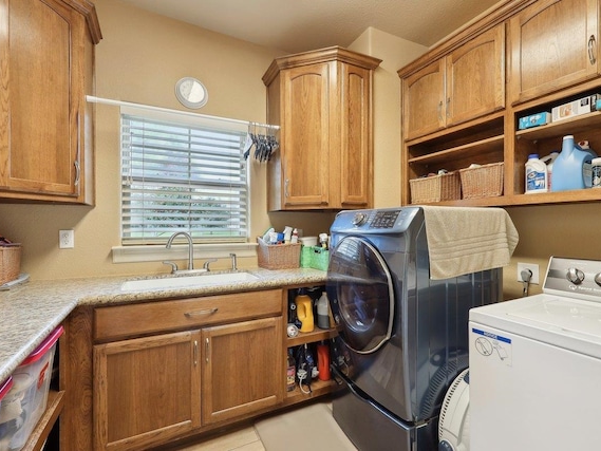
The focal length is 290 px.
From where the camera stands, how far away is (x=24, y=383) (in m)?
0.97

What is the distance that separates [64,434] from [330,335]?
1.40 m

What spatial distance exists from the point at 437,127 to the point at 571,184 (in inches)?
34.8

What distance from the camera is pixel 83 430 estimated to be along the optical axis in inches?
53.6

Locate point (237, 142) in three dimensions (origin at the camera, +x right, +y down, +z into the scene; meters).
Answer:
(-0.50, -0.66, 2.33)

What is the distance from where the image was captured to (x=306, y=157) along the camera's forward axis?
84.1 inches

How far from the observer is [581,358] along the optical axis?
0.77 metres

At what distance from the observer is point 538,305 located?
3.71 ft

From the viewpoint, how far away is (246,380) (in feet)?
5.45

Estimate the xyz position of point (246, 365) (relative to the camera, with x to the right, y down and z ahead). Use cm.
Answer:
(-30, 80, 166)

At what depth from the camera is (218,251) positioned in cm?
222

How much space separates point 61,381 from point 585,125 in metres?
2.73

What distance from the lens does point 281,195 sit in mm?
2174

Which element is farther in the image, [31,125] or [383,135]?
[383,135]

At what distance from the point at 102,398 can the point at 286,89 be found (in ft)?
6.97

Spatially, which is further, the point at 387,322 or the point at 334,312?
the point at 334,312

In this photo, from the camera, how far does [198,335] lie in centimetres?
155

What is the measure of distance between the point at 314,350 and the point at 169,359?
0.98 meters

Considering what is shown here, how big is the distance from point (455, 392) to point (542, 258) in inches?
39.4

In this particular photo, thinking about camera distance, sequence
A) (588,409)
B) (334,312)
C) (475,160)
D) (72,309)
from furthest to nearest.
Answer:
(475,160) → (334,312) → (72,309) → (588,409)

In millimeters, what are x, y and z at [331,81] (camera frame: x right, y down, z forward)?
(225, -1031, 2085)

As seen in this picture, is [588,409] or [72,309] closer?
[588,409]

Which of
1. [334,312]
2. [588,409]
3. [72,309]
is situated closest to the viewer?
[588,409]
